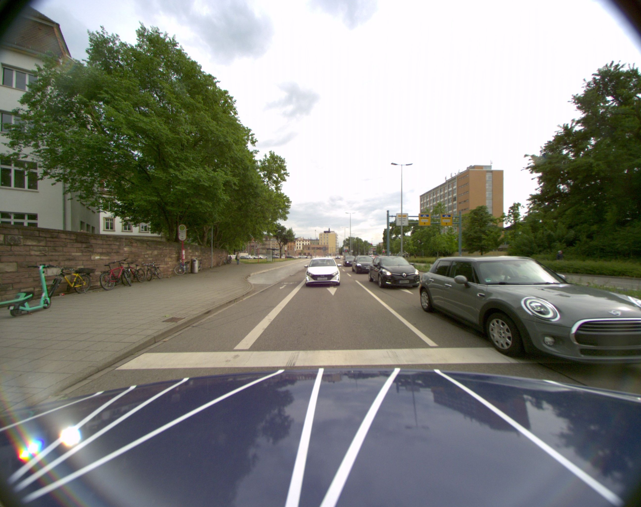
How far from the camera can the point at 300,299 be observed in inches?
336

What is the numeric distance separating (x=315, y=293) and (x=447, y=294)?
599 cm

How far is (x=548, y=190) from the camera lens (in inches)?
937

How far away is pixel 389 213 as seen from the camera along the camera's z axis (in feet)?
106

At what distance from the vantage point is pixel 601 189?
75.3 feet

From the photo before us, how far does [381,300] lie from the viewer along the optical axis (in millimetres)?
7918

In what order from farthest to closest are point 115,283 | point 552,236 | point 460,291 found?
point 552,236, point 115,283, point 460,291

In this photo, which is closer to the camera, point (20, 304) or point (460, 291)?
point (460, 291)

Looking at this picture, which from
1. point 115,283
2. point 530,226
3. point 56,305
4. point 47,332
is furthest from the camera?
point 530,226

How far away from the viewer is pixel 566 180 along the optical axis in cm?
2109

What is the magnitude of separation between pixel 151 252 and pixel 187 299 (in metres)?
7.05

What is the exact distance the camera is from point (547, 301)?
323 centimetres

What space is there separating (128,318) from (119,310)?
3.82ft

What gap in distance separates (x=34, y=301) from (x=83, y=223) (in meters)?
17.3

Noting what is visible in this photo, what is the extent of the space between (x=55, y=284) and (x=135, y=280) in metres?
3.68

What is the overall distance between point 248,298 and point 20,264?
6.54 meters

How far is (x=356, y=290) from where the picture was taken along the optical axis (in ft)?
33.7

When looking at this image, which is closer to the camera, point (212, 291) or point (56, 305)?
point (56, 305)

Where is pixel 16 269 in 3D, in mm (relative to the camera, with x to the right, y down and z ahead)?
(-8812, 385, 6509)

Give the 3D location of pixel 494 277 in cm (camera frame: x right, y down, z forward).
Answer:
(366, 45, 478)

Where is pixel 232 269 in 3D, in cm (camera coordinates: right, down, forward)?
(-899, 136, 2263)

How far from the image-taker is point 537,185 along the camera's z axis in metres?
25.9
